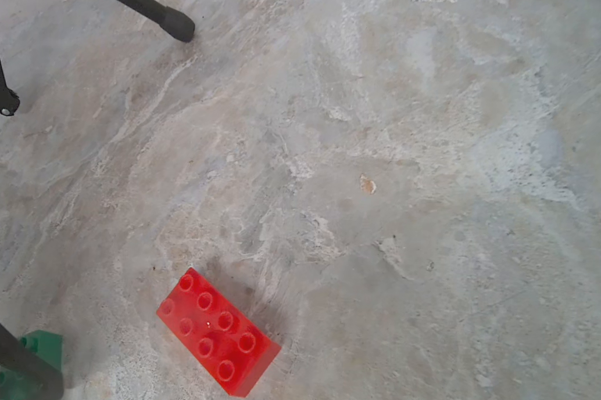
The glossy red brick at <228, 344>, length end to end? A rough figure will do.
=> roughly 0.07 m
How wide does the glossy red brick at <228, 344> measure? A rough figure will do.
=> roughly 0.03 m
